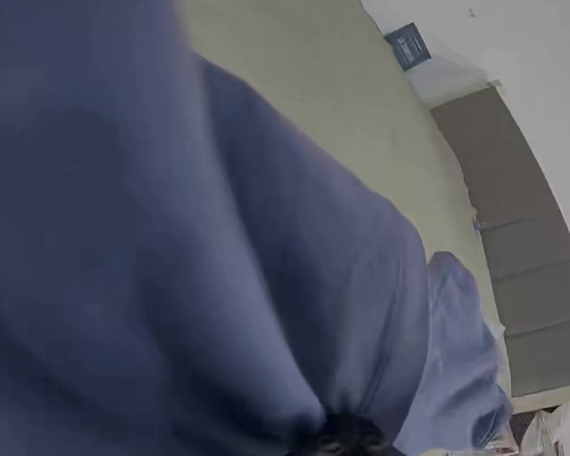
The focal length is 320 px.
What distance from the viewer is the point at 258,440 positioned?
0.296 ft

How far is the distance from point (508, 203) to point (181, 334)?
3.261ft

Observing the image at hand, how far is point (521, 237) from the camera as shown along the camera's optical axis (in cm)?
73.1

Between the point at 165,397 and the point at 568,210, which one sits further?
the point at 568,210

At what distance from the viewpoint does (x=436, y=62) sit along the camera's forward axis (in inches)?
42.78

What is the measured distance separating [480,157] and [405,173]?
0.750m

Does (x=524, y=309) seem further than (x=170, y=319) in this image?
Yes

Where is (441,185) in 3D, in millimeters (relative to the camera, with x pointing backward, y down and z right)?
(-596, -96, 309)

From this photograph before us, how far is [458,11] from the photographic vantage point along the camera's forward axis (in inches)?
35.02

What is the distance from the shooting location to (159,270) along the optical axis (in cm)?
9.1

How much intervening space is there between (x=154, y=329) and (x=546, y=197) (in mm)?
1035

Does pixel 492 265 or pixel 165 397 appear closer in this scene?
pixel 165 397

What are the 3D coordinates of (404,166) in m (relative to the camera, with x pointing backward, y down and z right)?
(-0.401, -0.084, 0.152)

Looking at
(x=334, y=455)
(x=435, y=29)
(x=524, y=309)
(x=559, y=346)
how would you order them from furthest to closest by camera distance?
(x=435, y=29), (x=524, y=309), (x=559, y=346), (x=334, y=455)

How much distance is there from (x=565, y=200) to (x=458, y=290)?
225.2 centimetres

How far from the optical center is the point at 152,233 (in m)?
0.091

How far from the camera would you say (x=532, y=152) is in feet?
2.708

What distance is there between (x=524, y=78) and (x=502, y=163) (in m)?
0.574

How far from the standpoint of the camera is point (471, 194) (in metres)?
0.888

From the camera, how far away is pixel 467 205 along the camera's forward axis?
80.9 centimetres

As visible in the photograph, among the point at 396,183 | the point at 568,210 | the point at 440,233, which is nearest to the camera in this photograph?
the point at 396,183

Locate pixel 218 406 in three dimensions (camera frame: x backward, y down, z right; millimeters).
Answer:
(-90, 54, -23)

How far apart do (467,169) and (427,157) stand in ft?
1.620
